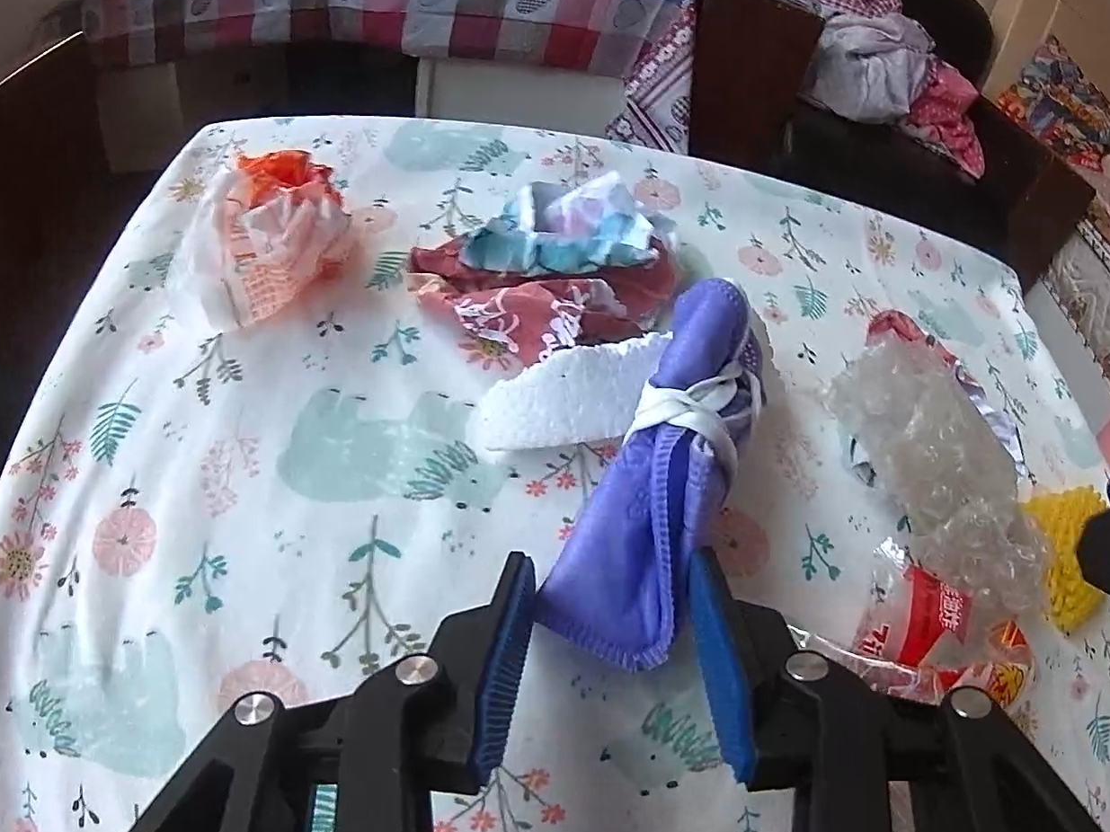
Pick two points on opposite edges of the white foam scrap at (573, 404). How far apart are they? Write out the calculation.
Physical size ≈ 2.5 cm
Endpoints: (564, 349), (580, 441)
Size in pixels = sqrt((580 - 564)^2 + (441 - 349)^2) = 93 px
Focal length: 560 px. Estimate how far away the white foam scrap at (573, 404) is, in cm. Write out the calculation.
Distance = focal length * physical size / size in pixels = 560 * 2.5 / 93 = 15.1 cm
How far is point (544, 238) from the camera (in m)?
0.17
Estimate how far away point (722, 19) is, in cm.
63.3
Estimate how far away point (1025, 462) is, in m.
0.22
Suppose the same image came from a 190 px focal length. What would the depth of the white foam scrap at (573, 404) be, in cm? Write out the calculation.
Distance = focal length * physical size / size in pixels = 190 * 2.5 / 93 = 5.1 cm
